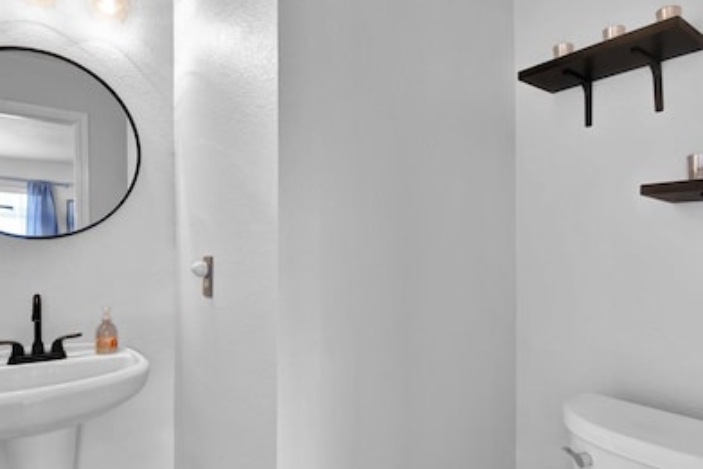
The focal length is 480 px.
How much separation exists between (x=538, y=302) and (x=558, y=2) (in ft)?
2.85

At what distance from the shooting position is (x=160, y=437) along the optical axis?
171 centimetres

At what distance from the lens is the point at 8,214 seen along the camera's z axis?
1483 millimetres

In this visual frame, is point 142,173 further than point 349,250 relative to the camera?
Yes

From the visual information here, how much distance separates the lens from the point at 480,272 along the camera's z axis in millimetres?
1372

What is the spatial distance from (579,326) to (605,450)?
39 cm

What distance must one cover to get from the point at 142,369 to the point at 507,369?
1053mm

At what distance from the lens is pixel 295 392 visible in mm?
1026

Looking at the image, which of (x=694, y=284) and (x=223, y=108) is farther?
(x=223, y=108)

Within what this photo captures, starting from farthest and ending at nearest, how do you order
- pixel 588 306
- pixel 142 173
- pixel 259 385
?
pixel 142 173 > pixel 588 306 > pixel 259 385

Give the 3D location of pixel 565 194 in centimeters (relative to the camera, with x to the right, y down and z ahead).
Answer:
(61, -11, 136)

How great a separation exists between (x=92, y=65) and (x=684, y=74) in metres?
1.73

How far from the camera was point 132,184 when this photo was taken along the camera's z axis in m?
1.68

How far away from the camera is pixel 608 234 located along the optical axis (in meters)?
1.26

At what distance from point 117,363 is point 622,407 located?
1.38 m

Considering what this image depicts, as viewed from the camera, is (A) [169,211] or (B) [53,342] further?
(A) [169,211]

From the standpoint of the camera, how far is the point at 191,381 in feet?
5.11

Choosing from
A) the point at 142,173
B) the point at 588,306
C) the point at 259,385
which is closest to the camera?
the point at 259,385

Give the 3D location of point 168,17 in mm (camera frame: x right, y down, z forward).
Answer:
(-658, -776, 1787)

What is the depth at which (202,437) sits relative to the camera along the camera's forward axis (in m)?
1.45

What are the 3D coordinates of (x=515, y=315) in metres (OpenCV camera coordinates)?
(0.51, 0.25, 1.47)

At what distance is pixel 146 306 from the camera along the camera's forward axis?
170 cm

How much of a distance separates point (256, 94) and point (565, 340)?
106cm
